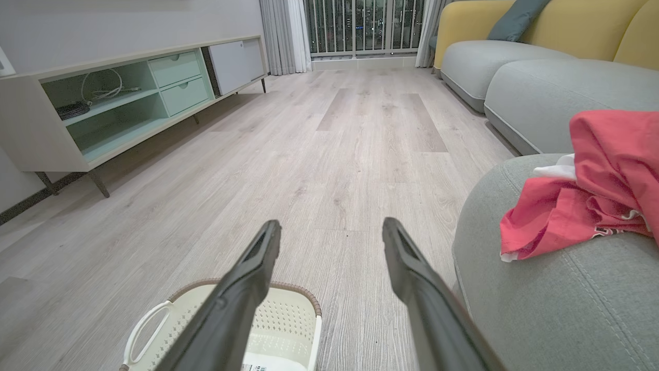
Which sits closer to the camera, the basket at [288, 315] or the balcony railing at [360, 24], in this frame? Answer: Out of the basket at [288, 315] and the balcony railing at [360, 24], closest to the camera is the basket.
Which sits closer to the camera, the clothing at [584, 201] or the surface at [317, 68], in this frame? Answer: Out of the clothing at [584, 201] and the surface at [317, 68], closest to the camera is the clothing at [584, 201].
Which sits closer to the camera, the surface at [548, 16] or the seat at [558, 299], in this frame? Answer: Out of the surface at [548, 16] and the seat at [558, 299], closest to the camera is the seat at [558, 299].
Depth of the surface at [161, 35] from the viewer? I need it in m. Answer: The surface at [161, 35] lies at roughly 1.850 meters from the camera.
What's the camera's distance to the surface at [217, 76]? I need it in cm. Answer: The surface at [217, 76] lies at roughly 186.7 centimeters from the camera.
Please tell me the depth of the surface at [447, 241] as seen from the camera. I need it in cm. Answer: The surface at [447, 241] has a depth from the camera of 77.1 centimeters.
